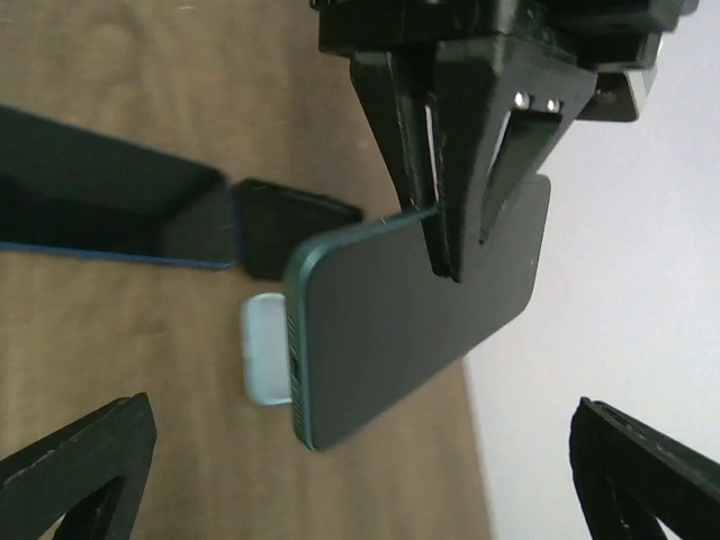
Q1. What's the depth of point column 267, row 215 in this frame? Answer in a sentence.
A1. From where the picture was taken, point column 267, row 215 is about 0.335 meters away.

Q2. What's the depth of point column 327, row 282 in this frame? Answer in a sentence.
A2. From where the picture was taken, point column 327, row 282 is about 0.117 meters away.

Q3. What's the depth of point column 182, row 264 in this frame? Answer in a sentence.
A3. From where the picture was taken, point column 182, row 264 is about 0.274 meters away.

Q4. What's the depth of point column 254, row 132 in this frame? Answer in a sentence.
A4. From where the picture was taken, point column 254, row 132 is about 0.352 meters away.

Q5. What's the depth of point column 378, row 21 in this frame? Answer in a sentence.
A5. From where the picture was taken, point column 378, row 21 is about 0.127 meters away.

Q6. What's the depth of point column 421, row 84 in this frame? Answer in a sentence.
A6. From where the picture was taken, point column 421, row 84 is about 0.138 meters away.

